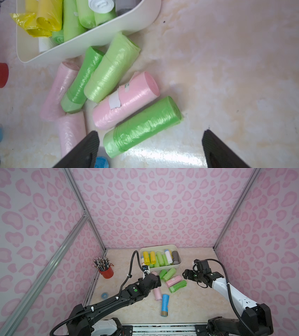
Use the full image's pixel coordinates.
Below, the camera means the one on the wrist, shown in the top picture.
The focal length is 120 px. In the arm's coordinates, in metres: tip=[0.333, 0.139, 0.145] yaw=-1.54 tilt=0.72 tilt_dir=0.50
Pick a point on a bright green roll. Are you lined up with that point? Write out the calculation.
Bright green roll: at (142, 125)
Spot straight below the gripper: (171, 115)
Gap right in the picture ≈ -0.048 m
Gap up in the picture ≈ -0.019 m
Picture right, in the arm's axes = (cos(yaw), sin(yaw)) = (cos(-1.54), sin(-1.54)) = (0.031, -1.000)
Picture up, in the arm's axes = (-sin(yaw), cos(yaw)) = (1.000, 0.031)
Move = gap right · picture right + gap up · picture up = -0.048 · (0.031, -1.000) + (-0.019) · (1.000, 0.031) = (-0.020, 0.047) m
Goal = tip + move = (0.333, 0.139) + (-0.020, 0.047) = (0.313, 0.186) m
Distance to move = √((-0.020)² + 0.047²) = 0.051 m
Lined up (within 0.02 m)? 0.051 ≥ 0.02, so no
